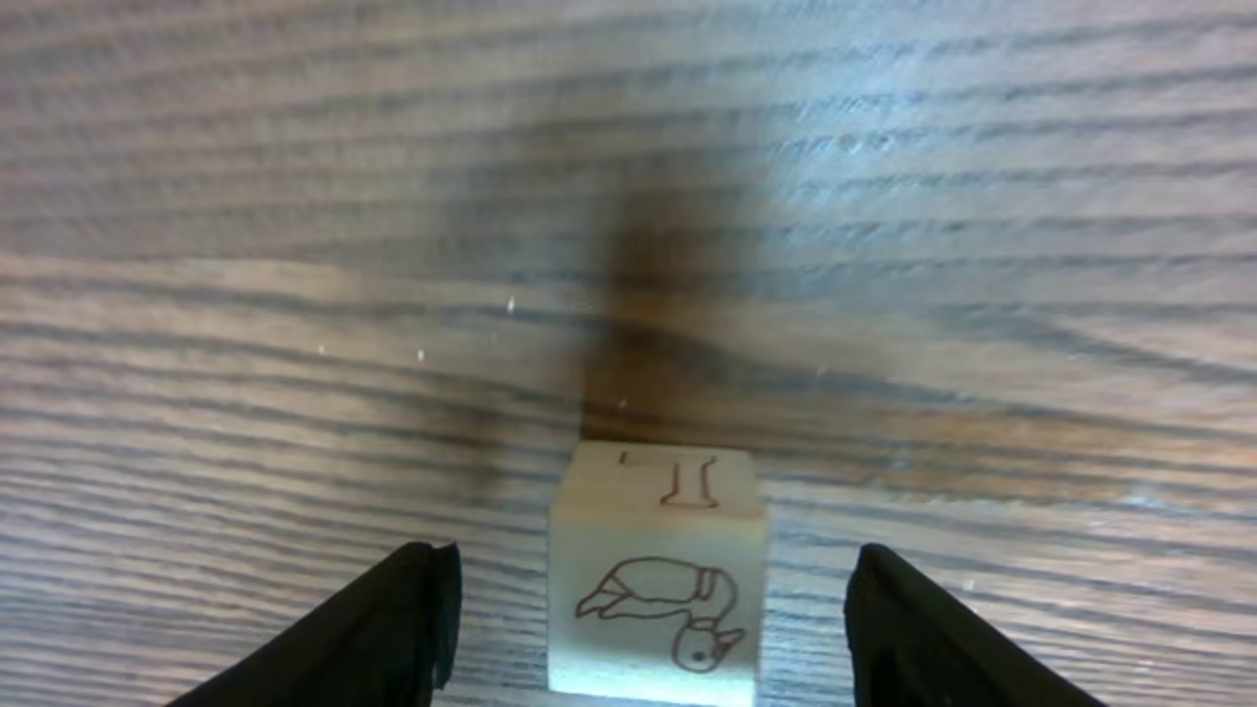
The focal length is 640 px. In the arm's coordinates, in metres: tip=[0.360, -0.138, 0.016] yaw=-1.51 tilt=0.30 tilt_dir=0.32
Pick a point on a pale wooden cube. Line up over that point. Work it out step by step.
Pale wooden cube: pixel (656, 511)
Going straight down, the gripper lands at: (623, 581)
Gap right in the image ≈ 0.005 m
Gap up in the image ≈ 0.013 m
Image right, in the arm's axes = (cos(yaw), sin(yaw)) = (cos(-1.51), sin(-1.51)) = (0.061, -0.998)
Image up, in the arm's axes = (-sin(yaw), cos(yaw)) = (0.998, 0.061)
Move = gap right × image right + gap up × image up = 0.005 × (0.061, -0.998) + 0.013 × (0.998, 0.061) = (0.013, -0.004) m
Goal = tip + move = (0.360, -0.138) + (0.013, -0.004) = (0.373, -0.142) m
Length of the move = √(0.013² + (-0.004)²) = 0.014 m
Lined up already (within 0.02 m)? 0.014 < 0.02, so yes
